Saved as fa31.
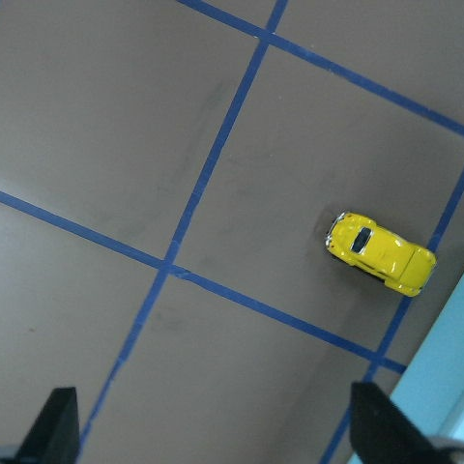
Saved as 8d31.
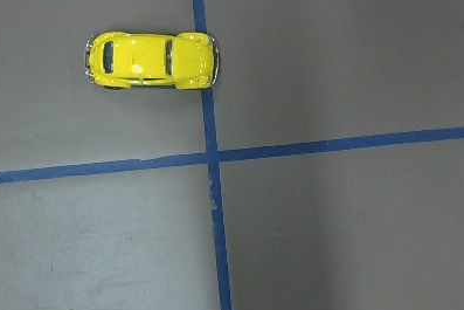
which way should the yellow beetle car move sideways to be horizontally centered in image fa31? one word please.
left

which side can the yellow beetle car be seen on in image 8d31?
left

